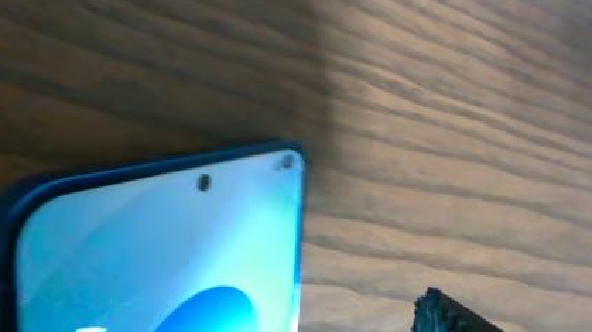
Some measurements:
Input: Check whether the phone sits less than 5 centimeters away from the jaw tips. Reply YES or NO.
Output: YES.
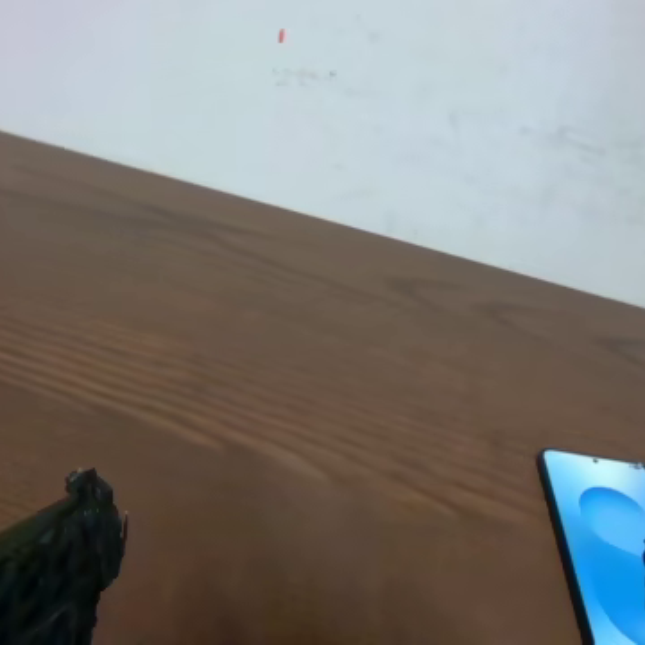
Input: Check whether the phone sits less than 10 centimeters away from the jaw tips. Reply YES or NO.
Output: NO.
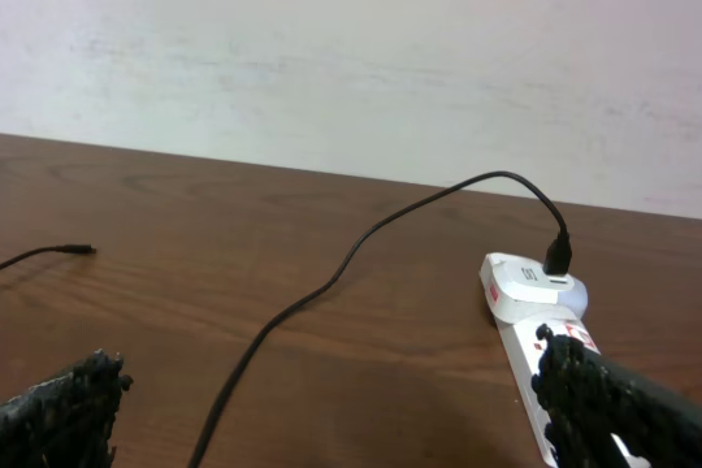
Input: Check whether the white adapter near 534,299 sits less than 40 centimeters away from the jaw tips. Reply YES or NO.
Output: YES.
